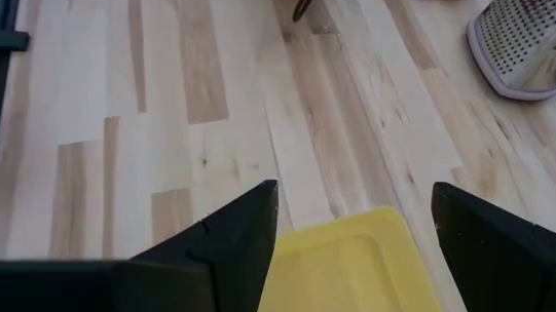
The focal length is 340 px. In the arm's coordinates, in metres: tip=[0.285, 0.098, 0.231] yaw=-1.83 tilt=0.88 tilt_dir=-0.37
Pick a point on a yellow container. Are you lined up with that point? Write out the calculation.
Yellow container: at (345, 270)
Spot straight below the gripper: (303, 282)
Offset right in the image ≈ 0.042 m
Offset up in the image ≈ 0.012 m
Image right, in the arm's axes = (cos(yaw), sin(yaw)) = (cos(-1.83), sin(-1.83)) = (-0.256, -0.967)
Image up, in the arm's axes = (-sin(yaw), cos(yaw)) = (0.967, -0.256)
Move = offset right * image right + offset up * image up = 0.042 * (-0.256, -0.967) + 0.012 * (0.967, -0.256) = (0.001, -0.044) m
Target = tip + move = (0.285, 0.098) + (0.001, -0.044) = (0.286, 0.054) m
Length of the move = sqrt(0.001^2 + (-0.044)^2) = 0.044 m
Lined up (within 0.02 m)? 0.044 >= 0.02, so no
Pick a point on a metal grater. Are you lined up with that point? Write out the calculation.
Metal grater: at (540, 23)
Spot straight below the gripper: (303, 282)
Offset right in the image ≈ 0.262 m
Offset up in the image ≈ 0.273 m
Image right, in the arm's axes = (cos(yaw), sin(yaw)) = (cos(-1.83), sin(-1.83)) = (-0.256, -0.967)
Image up, in the arm's axes = (-sin(yaw), cos(yaw)) = (0.967, -0.256)
Move = offset right * image right + offset up * image up = 0.262 * (-0.256, -0.967) + 0.273 * (0.967, -0.256) = (0.197, -0.323) m
Target = tip + move = (0.285, 0.098) + (0.197, -0.323) = (0.482, -0.225) m
Length of the move = sqrt(0.197^2 + (-0.323)^2) = 0.378 m
Lined up (within 0.02 m)? 0.378 >= 0.02, so no
